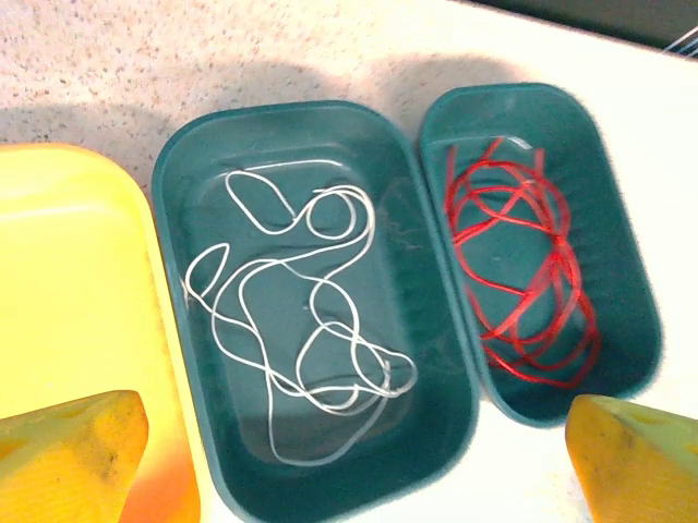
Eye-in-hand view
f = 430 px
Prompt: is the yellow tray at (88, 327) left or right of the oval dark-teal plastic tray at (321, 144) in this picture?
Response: Left.

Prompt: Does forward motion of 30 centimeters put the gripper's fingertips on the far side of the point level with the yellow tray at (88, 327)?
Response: Yes.

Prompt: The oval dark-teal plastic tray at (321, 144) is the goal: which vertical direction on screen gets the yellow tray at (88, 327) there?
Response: Up.

